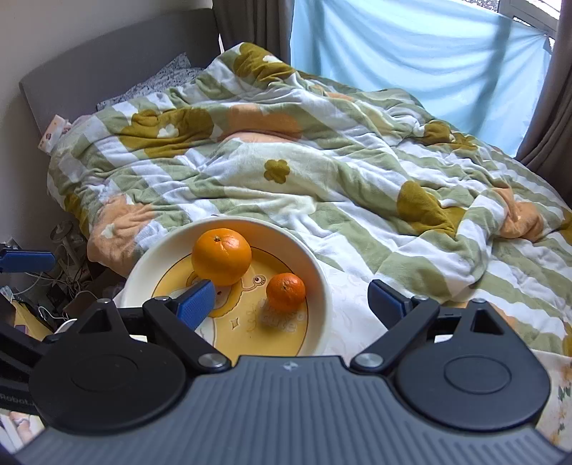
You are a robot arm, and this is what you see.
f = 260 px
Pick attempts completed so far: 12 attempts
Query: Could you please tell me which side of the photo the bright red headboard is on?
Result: The headboard is on the left side, but it is grey rather than bright red.
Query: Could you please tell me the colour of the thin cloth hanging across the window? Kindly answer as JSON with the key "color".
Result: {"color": "light blue"}
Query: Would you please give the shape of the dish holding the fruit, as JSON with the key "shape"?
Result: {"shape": "round"}
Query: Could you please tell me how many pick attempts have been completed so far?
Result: So far, 12 pick attempts have been completed.
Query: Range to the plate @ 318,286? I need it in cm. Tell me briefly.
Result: Roughly 23.3 cm.
